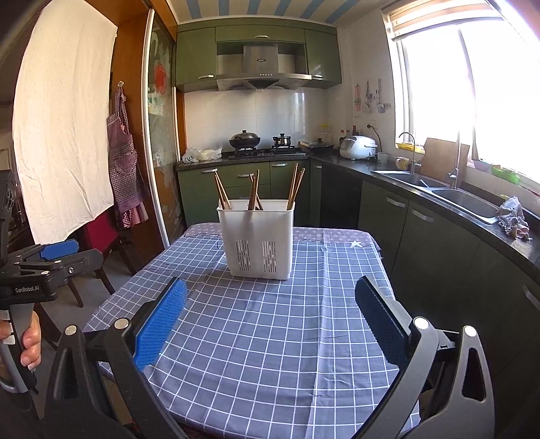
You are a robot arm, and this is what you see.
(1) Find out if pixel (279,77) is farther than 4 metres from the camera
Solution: nope
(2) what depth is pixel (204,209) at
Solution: 1.95 metres, roughly.
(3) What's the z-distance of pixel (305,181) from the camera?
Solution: I'd say 1.99 metres.
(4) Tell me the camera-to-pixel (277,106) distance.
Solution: Close to 2.15 metres.
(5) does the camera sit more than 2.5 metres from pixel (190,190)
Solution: nope
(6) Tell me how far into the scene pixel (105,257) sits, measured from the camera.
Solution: That's 1.11 metres.
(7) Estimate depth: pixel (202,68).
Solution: Maybe 1.53 metres.
